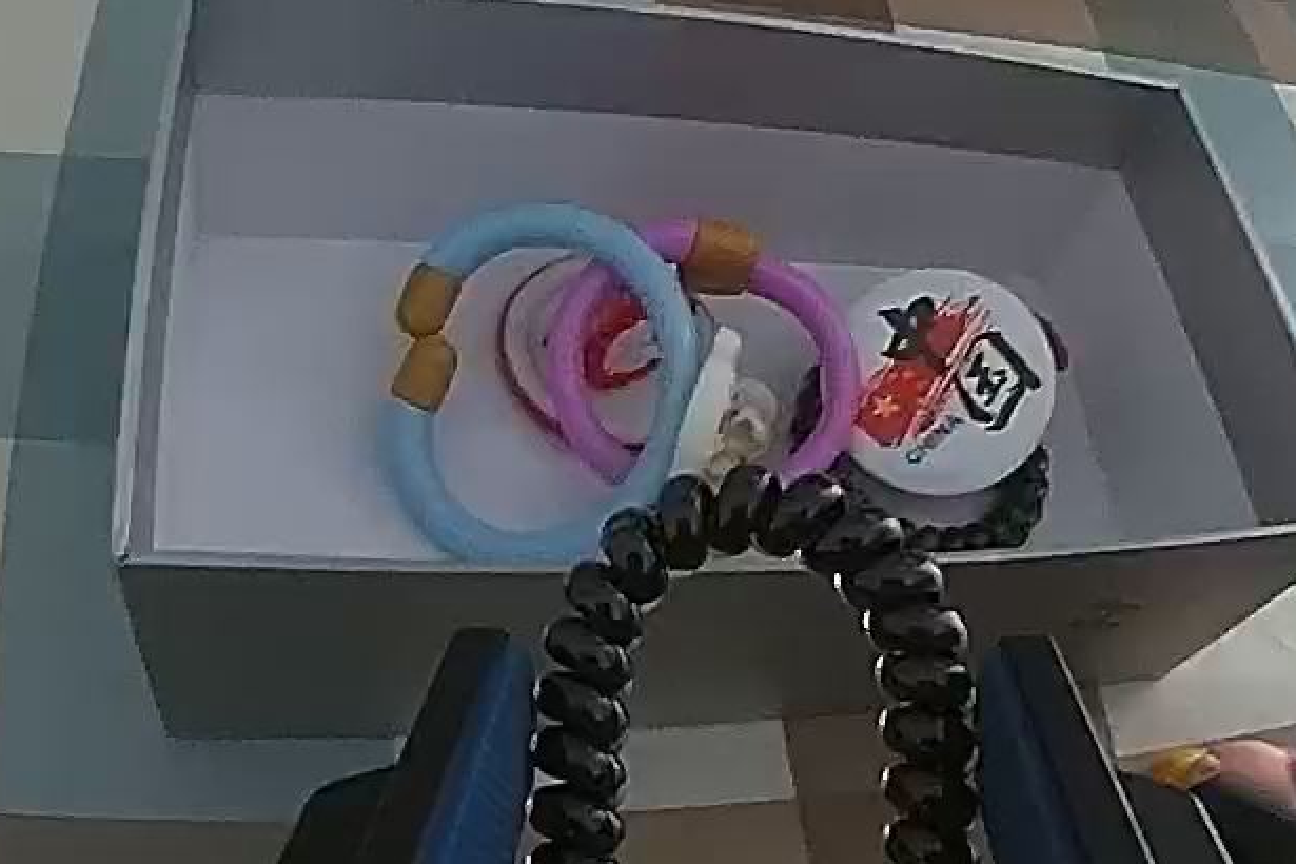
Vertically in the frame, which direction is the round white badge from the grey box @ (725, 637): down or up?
up
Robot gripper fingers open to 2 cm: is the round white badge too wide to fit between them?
Yes.
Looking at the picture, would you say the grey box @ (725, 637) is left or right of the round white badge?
left
